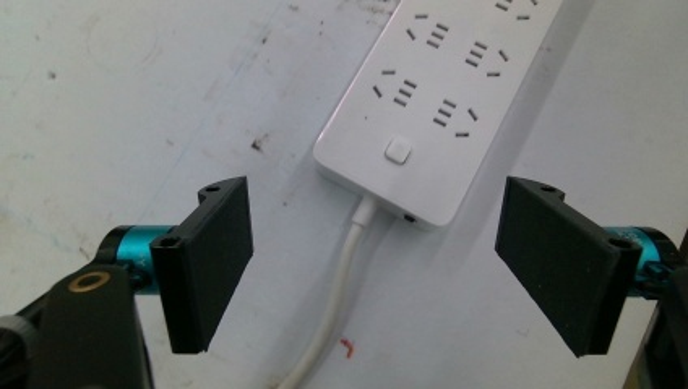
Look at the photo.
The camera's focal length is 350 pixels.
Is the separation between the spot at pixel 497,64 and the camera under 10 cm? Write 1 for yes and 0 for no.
0
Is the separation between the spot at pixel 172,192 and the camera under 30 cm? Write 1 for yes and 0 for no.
1
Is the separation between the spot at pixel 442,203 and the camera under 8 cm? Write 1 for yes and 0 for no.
0
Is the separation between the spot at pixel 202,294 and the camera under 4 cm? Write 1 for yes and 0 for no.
0
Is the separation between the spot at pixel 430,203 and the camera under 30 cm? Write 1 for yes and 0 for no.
1
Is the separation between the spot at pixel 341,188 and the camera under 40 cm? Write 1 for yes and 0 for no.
1
